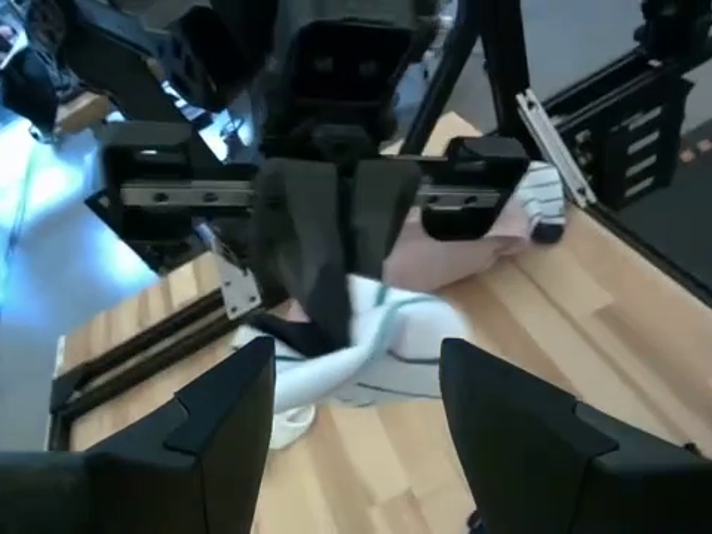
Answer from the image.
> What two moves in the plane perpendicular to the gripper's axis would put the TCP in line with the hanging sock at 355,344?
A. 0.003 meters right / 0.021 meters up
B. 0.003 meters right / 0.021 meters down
B
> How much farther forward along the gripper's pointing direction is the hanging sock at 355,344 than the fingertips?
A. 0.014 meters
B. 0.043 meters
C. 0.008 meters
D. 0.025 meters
B
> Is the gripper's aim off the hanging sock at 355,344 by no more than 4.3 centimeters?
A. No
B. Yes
B
